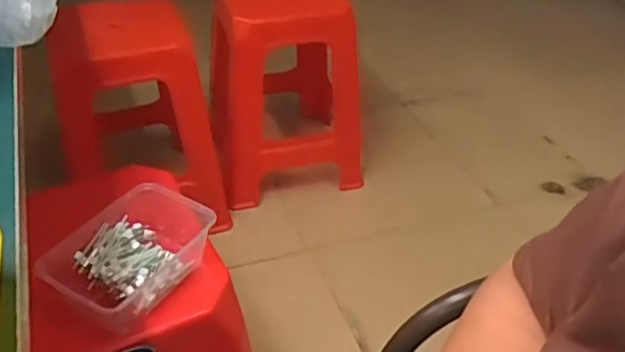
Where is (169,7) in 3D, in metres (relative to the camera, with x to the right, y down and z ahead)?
(-0.298, -0.351, 1.234)

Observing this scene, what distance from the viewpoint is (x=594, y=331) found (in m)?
0.260

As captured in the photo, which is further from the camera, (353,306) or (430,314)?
(353,306)

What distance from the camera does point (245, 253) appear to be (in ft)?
4.478

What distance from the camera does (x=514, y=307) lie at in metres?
0.393

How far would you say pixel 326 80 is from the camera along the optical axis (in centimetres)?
156.1

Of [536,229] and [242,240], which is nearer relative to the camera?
[242,240]

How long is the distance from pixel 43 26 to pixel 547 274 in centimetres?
45.9

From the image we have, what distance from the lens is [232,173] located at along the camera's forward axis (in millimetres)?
1464

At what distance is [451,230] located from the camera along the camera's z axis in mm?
1538

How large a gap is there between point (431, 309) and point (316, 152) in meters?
0.923

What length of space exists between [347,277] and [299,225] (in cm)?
18.8

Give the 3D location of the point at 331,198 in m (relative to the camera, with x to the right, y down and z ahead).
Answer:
(0.045, 0.054, 1.451)

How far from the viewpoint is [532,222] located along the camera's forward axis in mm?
1560

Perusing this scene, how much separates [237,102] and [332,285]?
48.8cm

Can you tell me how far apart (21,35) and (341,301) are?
108.9cm

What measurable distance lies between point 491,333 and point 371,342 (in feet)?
3.814

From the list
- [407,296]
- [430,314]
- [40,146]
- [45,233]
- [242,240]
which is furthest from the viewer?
[407,296]

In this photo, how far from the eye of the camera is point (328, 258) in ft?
4.604

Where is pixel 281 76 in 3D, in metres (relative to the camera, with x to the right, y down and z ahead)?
(-0.081, -0.258, 1.550)

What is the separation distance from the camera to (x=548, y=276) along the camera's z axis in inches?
14.08

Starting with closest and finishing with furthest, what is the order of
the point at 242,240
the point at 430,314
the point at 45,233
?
the point at 430,314, the point at 45,233, the point at 242,240

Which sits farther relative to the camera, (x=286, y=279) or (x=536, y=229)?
(x=536, y=229)
